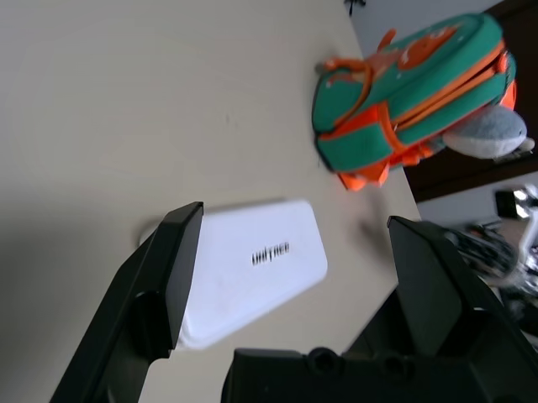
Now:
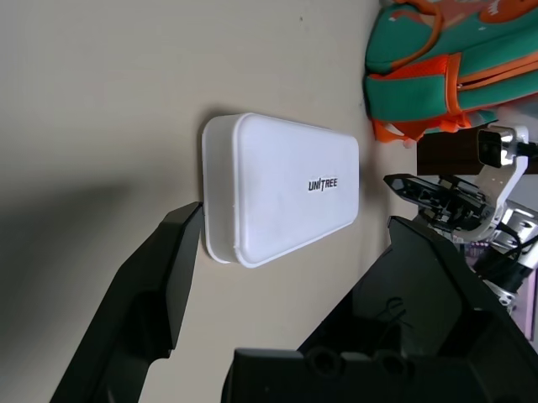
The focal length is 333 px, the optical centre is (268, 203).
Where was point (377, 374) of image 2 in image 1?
on the gripper
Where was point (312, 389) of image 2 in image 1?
on the gripper
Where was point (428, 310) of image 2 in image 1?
on the gripper
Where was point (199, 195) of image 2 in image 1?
hidden
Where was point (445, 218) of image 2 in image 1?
hidden
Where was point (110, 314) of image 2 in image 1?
on the gripper
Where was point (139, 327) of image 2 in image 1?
on the gripper
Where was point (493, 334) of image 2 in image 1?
on the gripper
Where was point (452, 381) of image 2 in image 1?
on the gripper
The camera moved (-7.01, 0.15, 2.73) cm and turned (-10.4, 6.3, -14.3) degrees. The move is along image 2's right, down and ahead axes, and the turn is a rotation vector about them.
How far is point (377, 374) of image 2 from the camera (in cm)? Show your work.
In image 1: it moves with the camera, so can't triangulate
Depth ≈ 5.8 cm
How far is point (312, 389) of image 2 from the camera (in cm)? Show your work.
In image 1: it moves with the camera, so can't triangulate
Depth ≈ 5.5 cm
